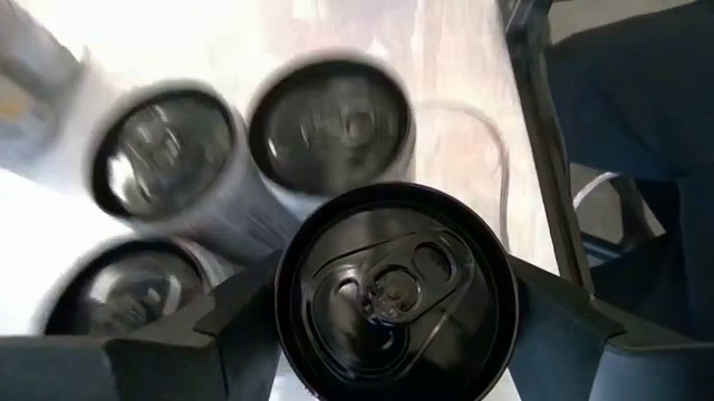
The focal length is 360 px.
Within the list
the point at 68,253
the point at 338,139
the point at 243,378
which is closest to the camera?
the point at 243,378

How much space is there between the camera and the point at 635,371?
0.05 m

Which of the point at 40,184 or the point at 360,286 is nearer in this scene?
the point at 360,286

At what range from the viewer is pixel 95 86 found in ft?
1.20

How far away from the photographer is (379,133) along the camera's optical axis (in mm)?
118

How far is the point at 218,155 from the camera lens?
0.372ft

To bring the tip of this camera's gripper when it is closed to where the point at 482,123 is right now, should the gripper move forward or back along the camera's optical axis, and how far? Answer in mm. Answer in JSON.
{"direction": "forward", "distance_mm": 182}

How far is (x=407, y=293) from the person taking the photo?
7.6cm

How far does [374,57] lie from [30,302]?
35.3 cm

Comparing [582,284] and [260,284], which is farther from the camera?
[582,284]

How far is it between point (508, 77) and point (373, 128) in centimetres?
23.7

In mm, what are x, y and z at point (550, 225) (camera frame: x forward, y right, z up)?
(254, 135, -16)

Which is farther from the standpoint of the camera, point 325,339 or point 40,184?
point 40,184

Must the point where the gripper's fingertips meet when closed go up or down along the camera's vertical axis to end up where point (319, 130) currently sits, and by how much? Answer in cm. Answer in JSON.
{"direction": "up", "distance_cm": 4.3}

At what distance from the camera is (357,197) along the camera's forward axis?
8.4 cm

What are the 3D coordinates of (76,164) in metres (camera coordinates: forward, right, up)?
(0.332, -0.263, 0.037)

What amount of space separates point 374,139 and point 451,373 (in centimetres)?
7.2

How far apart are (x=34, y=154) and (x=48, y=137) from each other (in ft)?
0.06

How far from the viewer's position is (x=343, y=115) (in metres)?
0.12

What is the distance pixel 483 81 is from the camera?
1.004 feet

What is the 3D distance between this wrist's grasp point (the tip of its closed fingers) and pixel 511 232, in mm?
176

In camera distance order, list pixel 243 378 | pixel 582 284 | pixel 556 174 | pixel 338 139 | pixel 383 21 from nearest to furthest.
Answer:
pixel 243 378, pixel 338 139, pixel 582 284, pixel 556 174, pixel 383 21

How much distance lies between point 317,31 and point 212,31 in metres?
0.11

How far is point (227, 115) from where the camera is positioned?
0.386ft

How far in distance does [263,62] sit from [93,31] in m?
0.22

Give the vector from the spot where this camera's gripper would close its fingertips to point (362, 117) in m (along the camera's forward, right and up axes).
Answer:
(0.010, -0.009, 0.047)

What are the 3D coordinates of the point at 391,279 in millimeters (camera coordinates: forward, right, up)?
(77, 7, -16)
